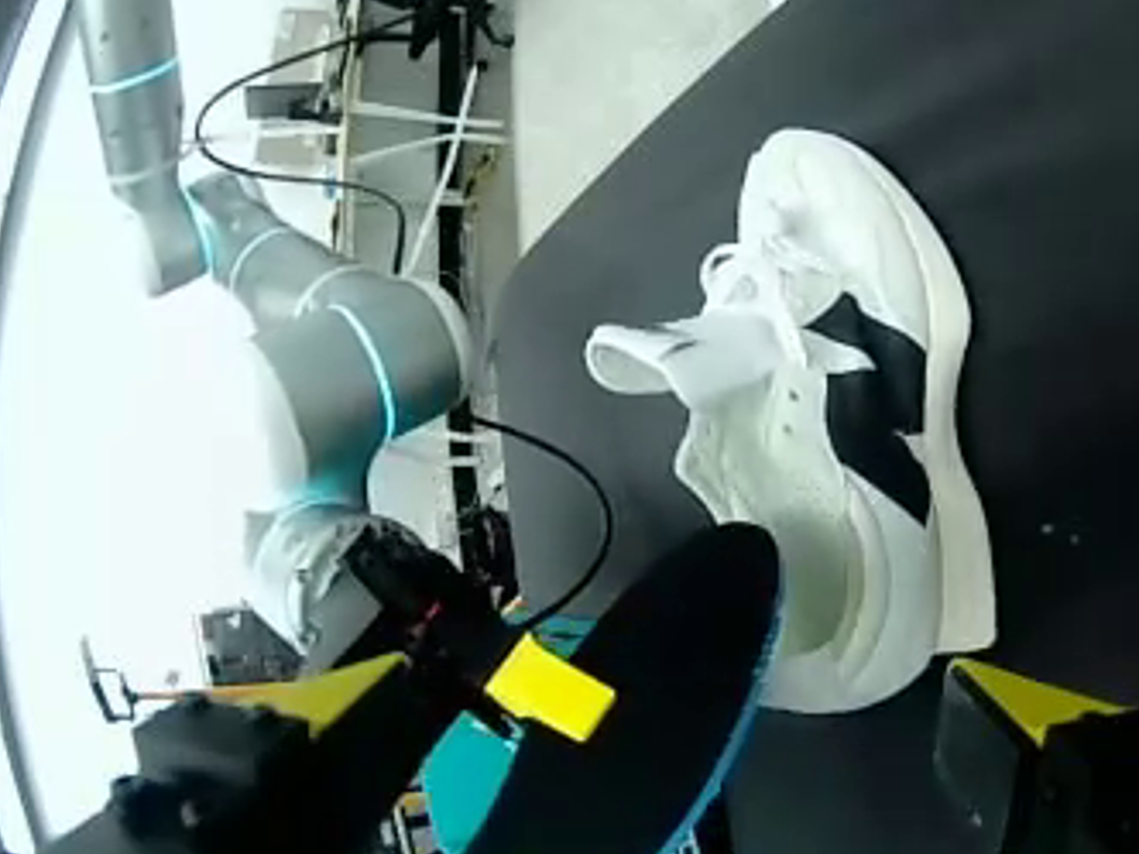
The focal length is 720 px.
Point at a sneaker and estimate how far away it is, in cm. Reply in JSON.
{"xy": [814, 365], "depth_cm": 29.4}
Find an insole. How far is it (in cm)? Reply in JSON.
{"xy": [588, 814], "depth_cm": 19.6}
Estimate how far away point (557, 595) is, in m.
0.747
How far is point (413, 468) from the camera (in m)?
3.226
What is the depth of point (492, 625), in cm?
28.8
